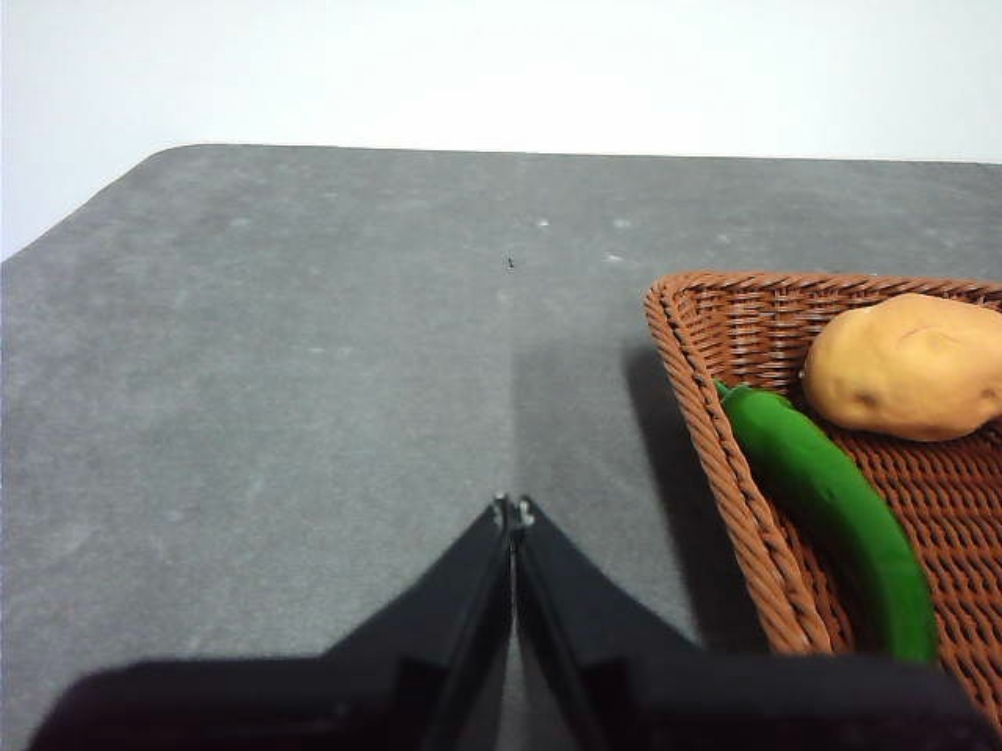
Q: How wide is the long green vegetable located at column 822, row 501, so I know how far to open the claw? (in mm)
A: 31 millimetres
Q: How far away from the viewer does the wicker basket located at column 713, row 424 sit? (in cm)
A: 26 centimetres
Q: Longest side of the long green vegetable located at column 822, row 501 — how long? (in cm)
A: 13 centimetres
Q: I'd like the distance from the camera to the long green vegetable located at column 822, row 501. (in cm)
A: 26 centimetres
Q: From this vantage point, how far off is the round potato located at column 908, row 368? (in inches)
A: 12 inches
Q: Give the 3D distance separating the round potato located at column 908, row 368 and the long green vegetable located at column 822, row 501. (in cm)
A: 8 centimetres
